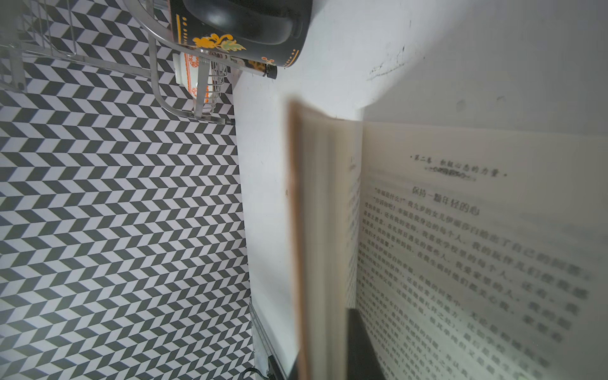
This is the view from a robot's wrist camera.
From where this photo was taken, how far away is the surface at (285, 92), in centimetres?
26.2cm

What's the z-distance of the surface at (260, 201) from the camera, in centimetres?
41.2cm

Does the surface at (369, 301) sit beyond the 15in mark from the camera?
Nope

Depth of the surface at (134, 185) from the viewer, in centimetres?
47.9cm

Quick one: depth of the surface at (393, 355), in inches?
5.8in

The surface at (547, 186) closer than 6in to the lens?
Yep

